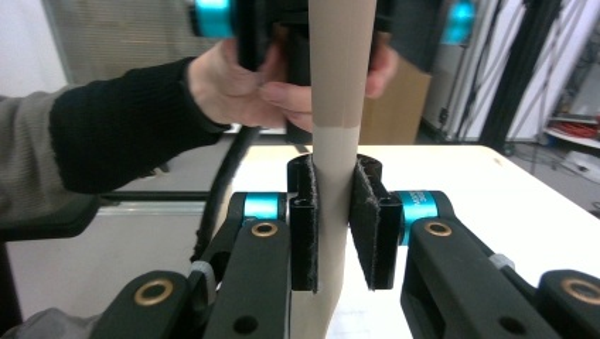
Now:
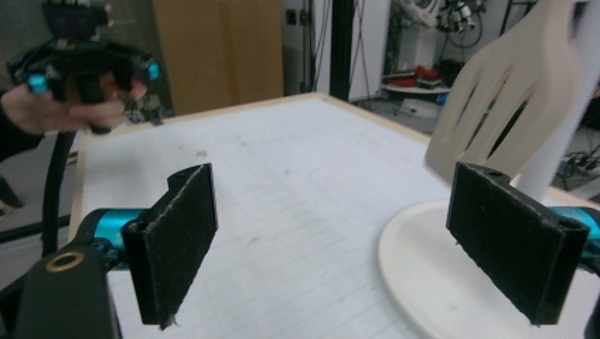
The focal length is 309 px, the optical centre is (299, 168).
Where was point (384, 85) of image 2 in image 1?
[546, 129]
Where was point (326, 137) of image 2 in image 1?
[512, 234]
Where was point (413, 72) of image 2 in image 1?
[595, 120]
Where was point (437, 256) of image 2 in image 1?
out of view
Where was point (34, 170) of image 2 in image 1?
hidden
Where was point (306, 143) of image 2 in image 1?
[484, 237]
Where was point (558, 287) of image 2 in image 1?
on the gripper
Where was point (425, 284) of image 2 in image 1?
out of view
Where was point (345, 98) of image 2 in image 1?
[502, 145]
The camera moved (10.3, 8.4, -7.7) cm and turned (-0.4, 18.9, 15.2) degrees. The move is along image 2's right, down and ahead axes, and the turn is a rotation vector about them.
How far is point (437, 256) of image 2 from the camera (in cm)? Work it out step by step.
In image 1: out of view, so can't triangulate
Depth ≈ 28.2 cm
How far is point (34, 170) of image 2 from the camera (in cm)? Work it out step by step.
In image 1: hidden, so can't triangulate
Depth ≈ 185.4 cm
